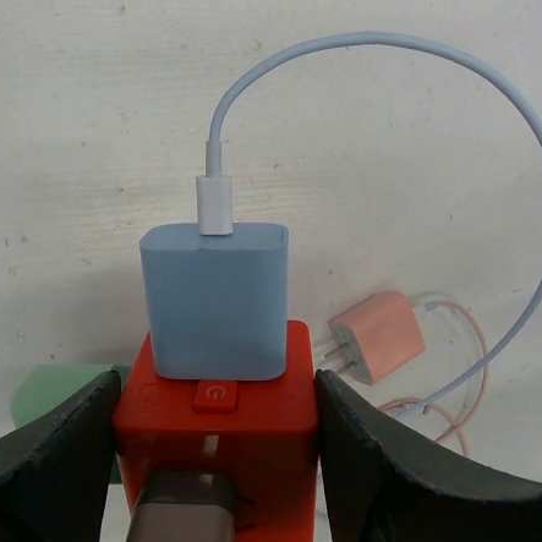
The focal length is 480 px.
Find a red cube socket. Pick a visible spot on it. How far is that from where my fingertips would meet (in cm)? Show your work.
Where the fingertips would meet: pixel (220, 376), depth ≈ 14.8 cm
Red cube socket: pixel (251, 431), depth ≈ 12.5 cm
Forward = object depth - fingertip depth = 12.5 - 14.8 = -2.3 cm
Right of the fingertips ≈ 0.9 cm
Down from the fingertips ≈ 1.1 cm
Total distance = sqrt(forward^2 + right^2 + down^2) = sqrt((-2.3)^2 + 0.9^2 + 1.1^2) = 2.7 cm
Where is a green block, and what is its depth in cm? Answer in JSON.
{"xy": [49, 384], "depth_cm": 19.0}
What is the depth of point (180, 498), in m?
0.123
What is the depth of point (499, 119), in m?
0.335
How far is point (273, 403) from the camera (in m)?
0.134
